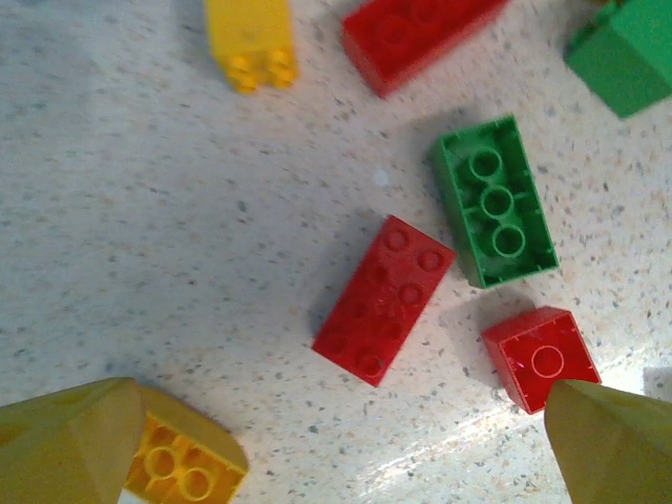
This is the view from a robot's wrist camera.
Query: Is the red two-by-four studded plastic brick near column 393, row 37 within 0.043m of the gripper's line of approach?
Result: no
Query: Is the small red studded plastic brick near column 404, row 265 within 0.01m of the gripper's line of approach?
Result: no
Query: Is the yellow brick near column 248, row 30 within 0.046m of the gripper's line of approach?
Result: no
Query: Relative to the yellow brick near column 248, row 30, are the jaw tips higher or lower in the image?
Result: lower
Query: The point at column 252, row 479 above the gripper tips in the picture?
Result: no
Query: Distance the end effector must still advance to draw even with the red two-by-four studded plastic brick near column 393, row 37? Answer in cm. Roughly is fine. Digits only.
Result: 12
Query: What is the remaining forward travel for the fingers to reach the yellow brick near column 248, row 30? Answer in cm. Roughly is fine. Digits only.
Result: 11
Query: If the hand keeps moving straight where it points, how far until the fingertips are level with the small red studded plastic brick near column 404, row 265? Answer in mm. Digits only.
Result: 77
